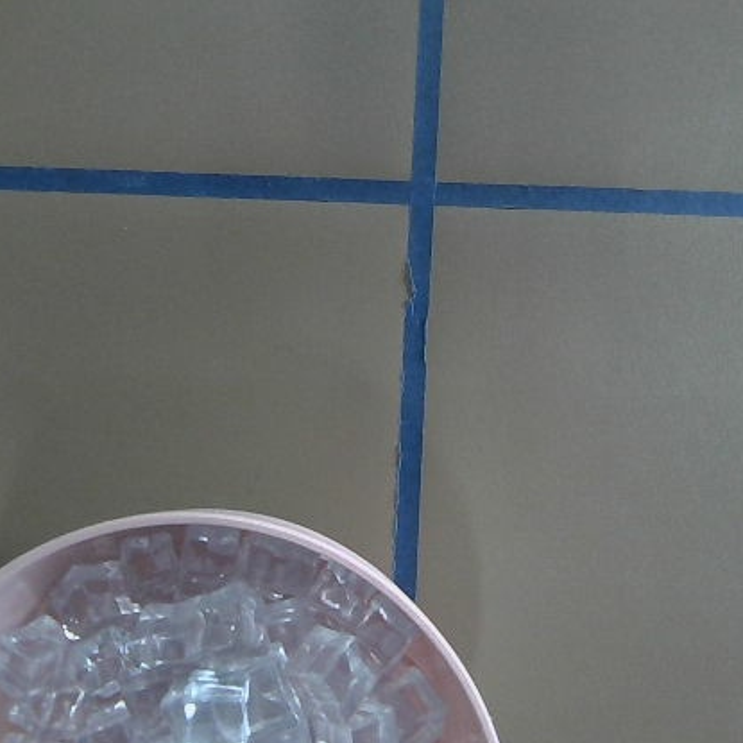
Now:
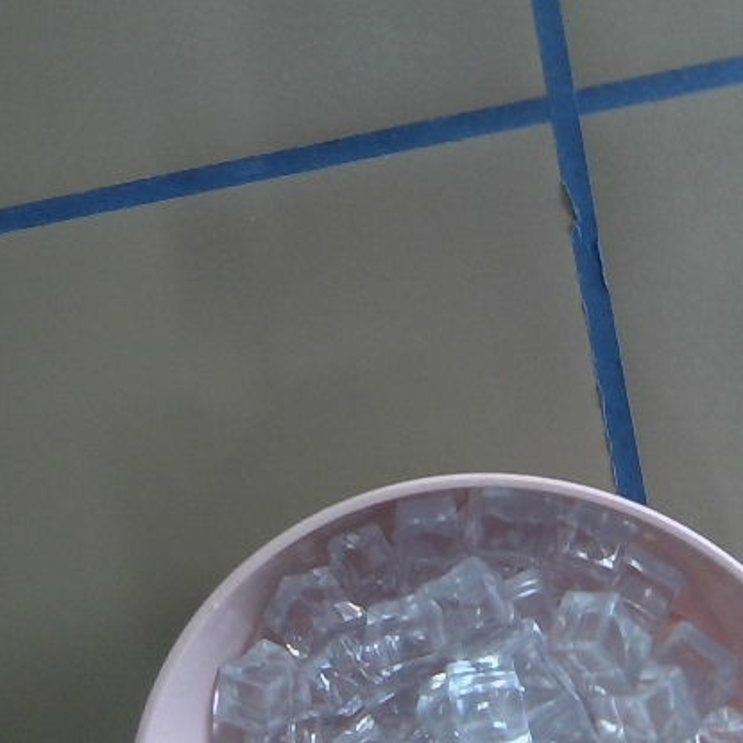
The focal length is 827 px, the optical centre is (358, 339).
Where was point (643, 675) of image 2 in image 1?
[362, 708]
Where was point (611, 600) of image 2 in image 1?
[348, 641]
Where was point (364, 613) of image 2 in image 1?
[140, 609]
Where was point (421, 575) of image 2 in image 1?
[196, 587]
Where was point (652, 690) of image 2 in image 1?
[365, 722]
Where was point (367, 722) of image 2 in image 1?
[123, 705]
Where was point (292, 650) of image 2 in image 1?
[66, 631]
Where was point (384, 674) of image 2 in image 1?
[143, 667]
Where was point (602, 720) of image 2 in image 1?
[320, 740]
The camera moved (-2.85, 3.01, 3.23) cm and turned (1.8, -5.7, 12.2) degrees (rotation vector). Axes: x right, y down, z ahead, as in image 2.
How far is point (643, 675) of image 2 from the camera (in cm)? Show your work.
Match in image 1: (362, 708)
Lens distortion: small
Without the rotation = (362, 708) rotated by (-1.8, 5.7, -12.2) degrees = (528, 725)
Parallax in x = 528 − 643 = -115 px
Pixels from centre = 528 − 358 = 170 px
Depth = (focal length × move right − pixels from centre × move ahead) / parallax = (827 × (-2.85) − 170 × 3.23) / (-115) = (-2356.95 − 549.1) / (-115) = -2906.05 / (-115) = 25.3 cm
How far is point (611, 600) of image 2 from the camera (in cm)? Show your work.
Match in image 1: (348, 641)
Lens distortion: small
Without the rotation = (348, 641) rotated by (-1.8, 5.7, -12.2) degrees = (499, 659)
Parallax in x = 499 − 611 = -112 px
Pixels from centre = 499 − 358 = 141 px
Depth = (focal length × move right − pixels from centre × move ahead) / parallax = (827 × (-2.85) − 141 × 3.23) / (-112) = (-2356.95 − 455.43) / (-112) = -2812.38 / (-112) = 25.1 cm
